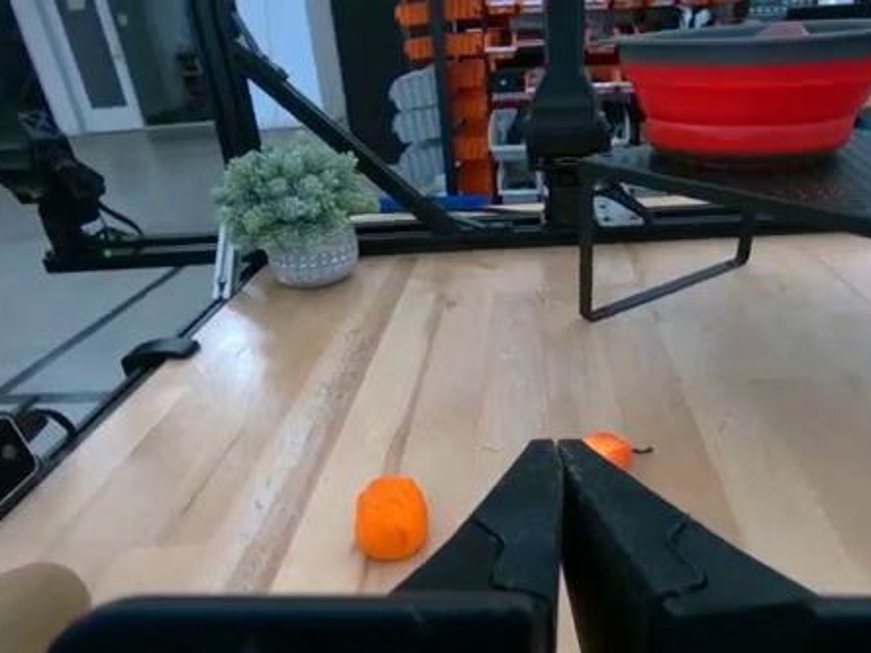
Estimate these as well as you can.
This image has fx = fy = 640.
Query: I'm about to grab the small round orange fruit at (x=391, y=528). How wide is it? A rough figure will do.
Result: 4 cm
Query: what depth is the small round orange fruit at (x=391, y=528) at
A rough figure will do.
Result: 31 cm
